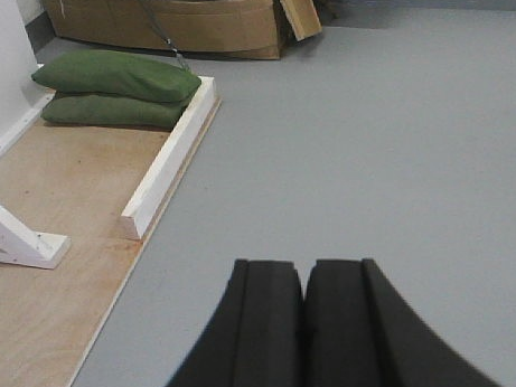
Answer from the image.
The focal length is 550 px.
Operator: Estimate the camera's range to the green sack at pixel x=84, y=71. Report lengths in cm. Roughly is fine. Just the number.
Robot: 165
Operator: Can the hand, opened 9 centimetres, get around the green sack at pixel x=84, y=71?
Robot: No
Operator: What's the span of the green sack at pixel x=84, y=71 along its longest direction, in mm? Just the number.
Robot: 468
